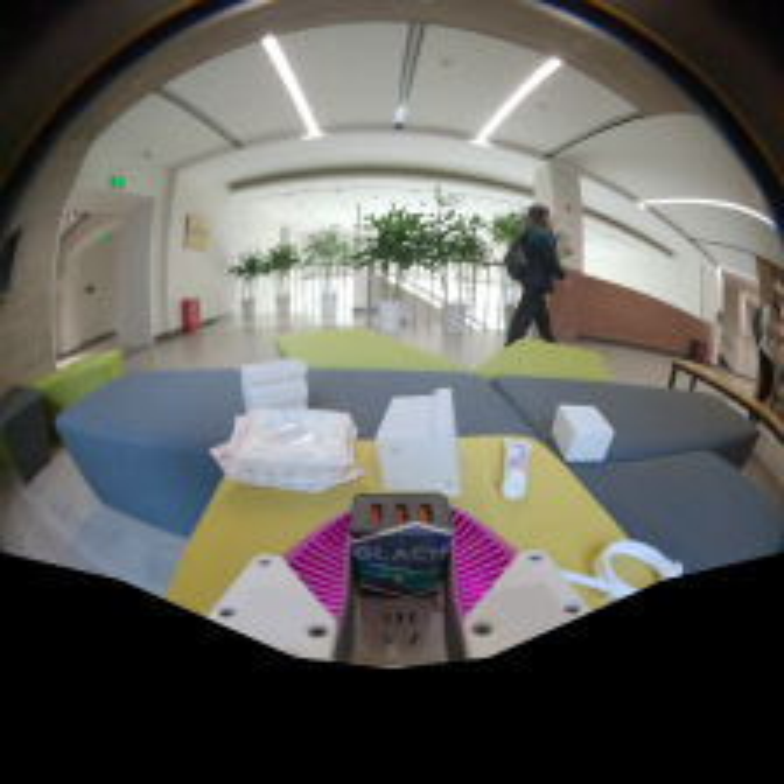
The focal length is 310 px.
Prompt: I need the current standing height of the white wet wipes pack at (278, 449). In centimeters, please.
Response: 4.6 centimeters

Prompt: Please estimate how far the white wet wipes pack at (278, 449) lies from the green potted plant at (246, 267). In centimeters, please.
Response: 643.1 centimeters

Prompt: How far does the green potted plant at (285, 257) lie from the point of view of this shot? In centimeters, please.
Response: 552.5 centimeters

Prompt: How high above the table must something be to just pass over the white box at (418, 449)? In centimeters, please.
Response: 7.7 centimeters

